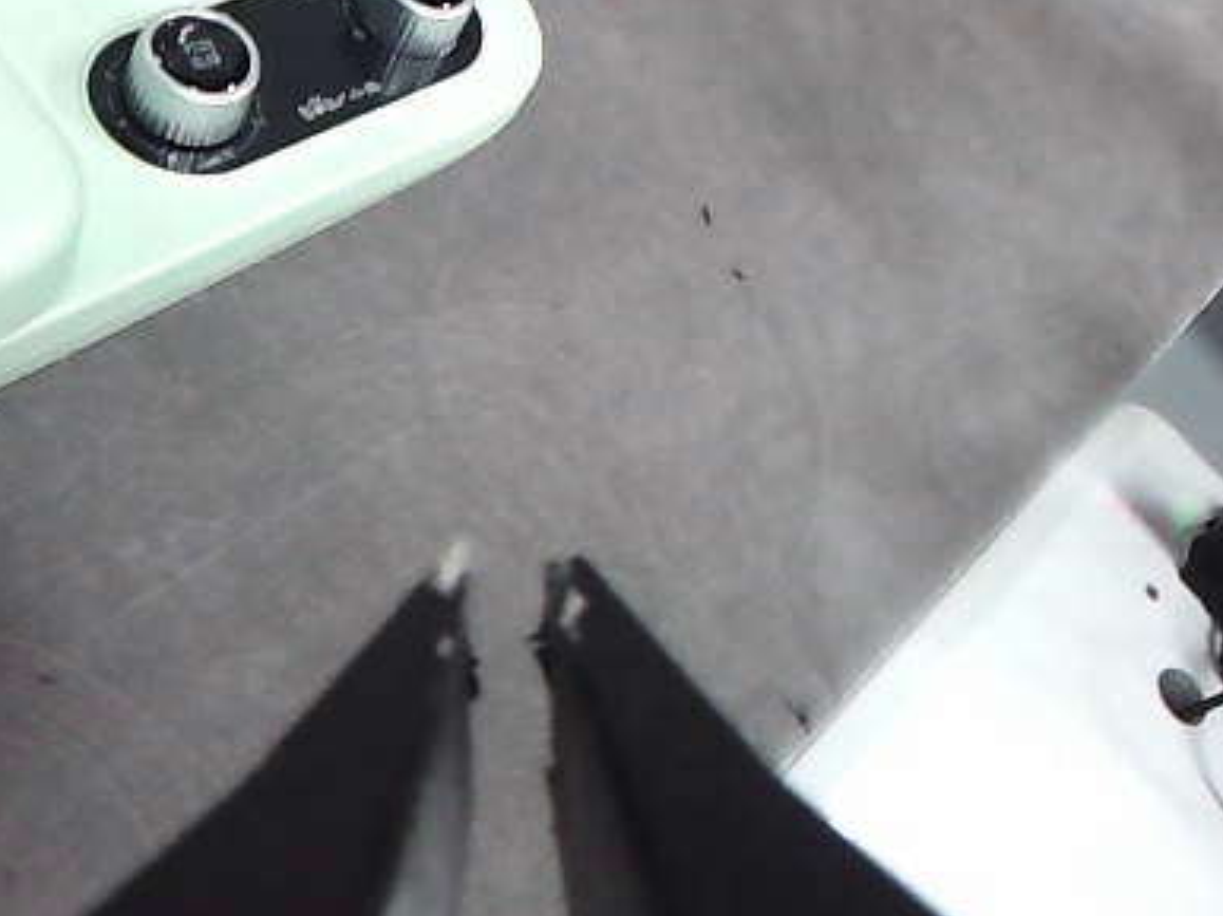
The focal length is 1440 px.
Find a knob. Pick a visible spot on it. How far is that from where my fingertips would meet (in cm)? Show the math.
Where the fingertips would meet: pixel (523, 610), depth ≈ 12.3 cm
Knob: pixel (194, 64), depth ≈ 38.9 cm
Forward = object depth - fingertip depth = 38.9 - 12.3 = 26.6 cm
Right of the fingertips ≈ -8.7 cm
Down from the fingertips ≈ -8.4 cm
Total distance = √(forward² + right² + down²) = √(26.6² + (-8.7)² + (-8.4)²) = 29.2 cm
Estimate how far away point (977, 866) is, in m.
0.436
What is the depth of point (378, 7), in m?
0.432
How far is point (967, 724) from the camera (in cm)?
46.3
